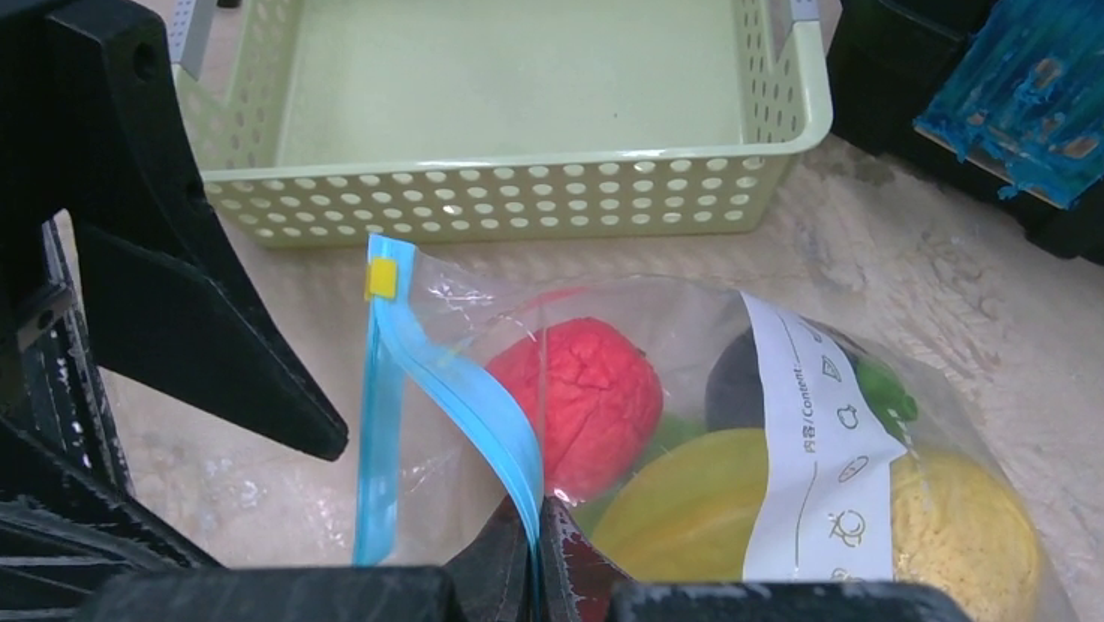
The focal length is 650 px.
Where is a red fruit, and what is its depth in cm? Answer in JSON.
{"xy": [574, 372], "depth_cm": 22.0}
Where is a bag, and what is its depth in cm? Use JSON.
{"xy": [760, 453], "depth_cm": 18.3}
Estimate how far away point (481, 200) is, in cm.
29.7
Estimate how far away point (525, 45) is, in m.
0.39
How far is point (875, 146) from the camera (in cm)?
33.0
